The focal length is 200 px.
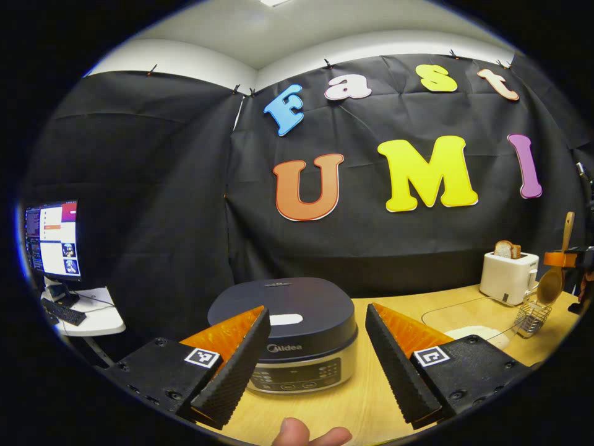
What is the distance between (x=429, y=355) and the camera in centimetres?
5.3

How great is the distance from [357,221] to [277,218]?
0.336 m

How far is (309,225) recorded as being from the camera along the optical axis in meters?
0.750

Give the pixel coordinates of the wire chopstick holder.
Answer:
(531, 317)

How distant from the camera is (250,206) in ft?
2.893

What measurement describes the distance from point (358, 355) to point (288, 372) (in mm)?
212

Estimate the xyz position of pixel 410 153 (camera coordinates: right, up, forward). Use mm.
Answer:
(380, 276, 550)

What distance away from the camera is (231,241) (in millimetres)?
927

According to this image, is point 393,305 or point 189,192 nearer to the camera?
point 393,305

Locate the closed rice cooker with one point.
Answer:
(289,331)

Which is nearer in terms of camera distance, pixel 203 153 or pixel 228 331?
pixel 228 331

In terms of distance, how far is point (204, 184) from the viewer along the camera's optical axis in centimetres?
86.2

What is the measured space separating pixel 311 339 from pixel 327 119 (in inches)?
34.22

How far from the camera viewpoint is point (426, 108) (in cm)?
49.5

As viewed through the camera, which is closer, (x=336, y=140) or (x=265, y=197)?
(x=336, y=140)

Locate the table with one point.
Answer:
[361,396]

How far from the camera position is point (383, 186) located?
620 mm

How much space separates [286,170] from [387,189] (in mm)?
444

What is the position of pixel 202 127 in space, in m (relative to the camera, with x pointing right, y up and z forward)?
(-0.510, 0.551, 0.822)

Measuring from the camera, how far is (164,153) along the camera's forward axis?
694mm
